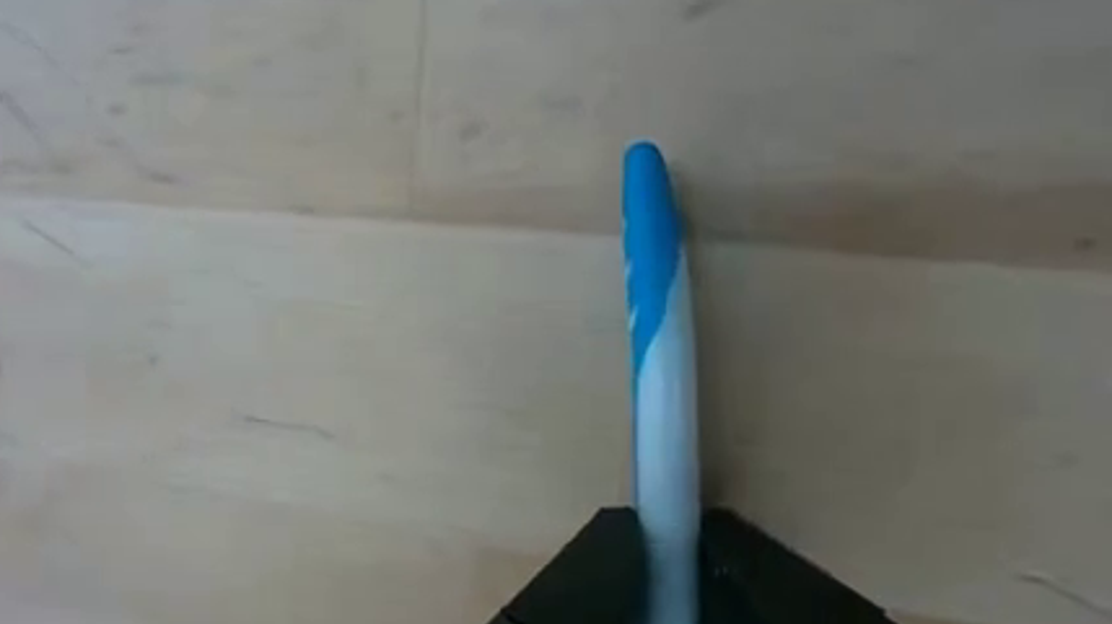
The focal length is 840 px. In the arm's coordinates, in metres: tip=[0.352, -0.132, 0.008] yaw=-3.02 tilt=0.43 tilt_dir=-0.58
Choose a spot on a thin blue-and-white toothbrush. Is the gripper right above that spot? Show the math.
Thin blue-and-white toothbrush: at (657, 415)
Going straight down, the gripper lands at: (668, 542)
Gap right in the picture ~ 0.001 m
Gap up in the picture ~ 0.017 m
Picture right, in the arm's axes = (cos(yaw), sin(yaw)) = (cos(-3.02), sin(-3.02)) = (-0.993, -0.121)
Picture up, in the arm's axes = (-sin(yaw), cos(yaw)) = (0.121, -0.993)
Move = gap right * picture right + gap up * picture up = 0.001 * (-0.993, -0.121) + 0.017 * (0.121, -0.993) = (0.001, -0.017) m
New position = tip + move = (0.352, -0.132) + (0.001, -0.017) = (0.353, -0.149) m
Distance to move = sqrt(0.001**2 + (-0.017)**2) = 0.017 m
Lined up (within 0.02 m)? 0.017 < 0.02, so yes
